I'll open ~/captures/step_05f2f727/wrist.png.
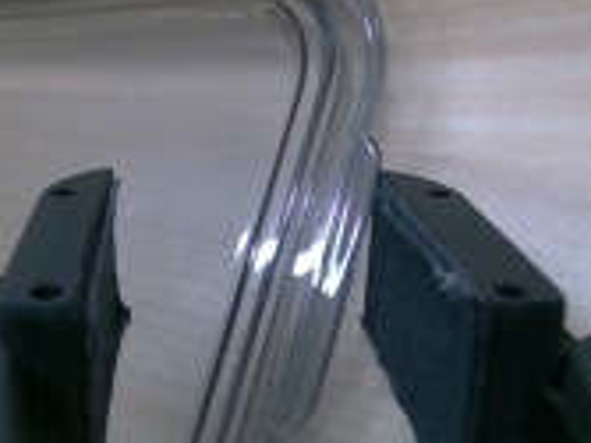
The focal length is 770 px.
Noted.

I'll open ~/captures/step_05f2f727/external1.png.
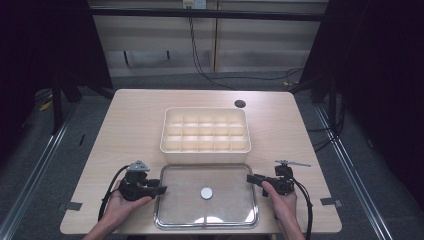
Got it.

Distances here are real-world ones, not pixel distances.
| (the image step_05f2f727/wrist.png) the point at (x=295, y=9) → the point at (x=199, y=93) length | 0.024 m. |
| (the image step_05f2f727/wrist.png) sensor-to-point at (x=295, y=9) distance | 0.141 m. |
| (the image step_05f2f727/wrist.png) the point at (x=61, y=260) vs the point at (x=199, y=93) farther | The point at (x=199, y=93). |
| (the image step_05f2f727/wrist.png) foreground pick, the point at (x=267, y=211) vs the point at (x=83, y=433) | The point at (x=83, y=433). |
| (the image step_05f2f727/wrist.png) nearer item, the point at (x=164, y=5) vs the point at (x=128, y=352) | The point at (x=128, y=352). |
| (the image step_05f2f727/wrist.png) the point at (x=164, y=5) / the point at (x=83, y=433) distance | 0.107 m. |
